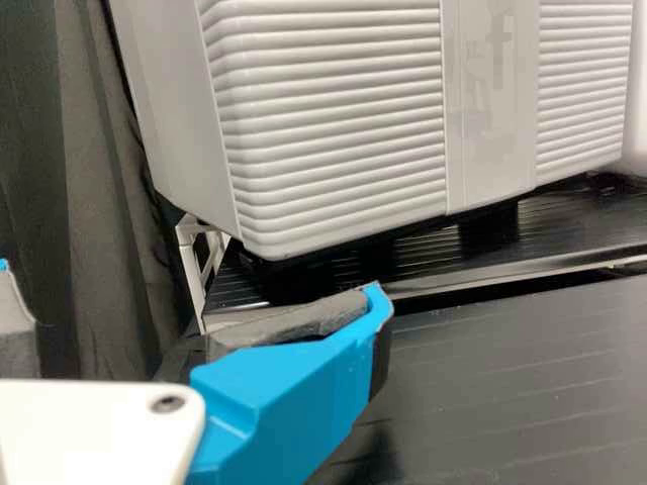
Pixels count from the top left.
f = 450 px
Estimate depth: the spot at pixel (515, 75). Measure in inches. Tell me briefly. 13.7 inches from the camera.
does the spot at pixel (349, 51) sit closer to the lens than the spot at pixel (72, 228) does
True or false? true
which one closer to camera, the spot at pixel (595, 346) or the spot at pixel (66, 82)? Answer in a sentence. The spot at pixel (595, 346) is nearer.
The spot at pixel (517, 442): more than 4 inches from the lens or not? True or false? true
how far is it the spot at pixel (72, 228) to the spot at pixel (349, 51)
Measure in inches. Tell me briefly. About 31.3 inches.
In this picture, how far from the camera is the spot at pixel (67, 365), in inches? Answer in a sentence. That's 36.2 inches.
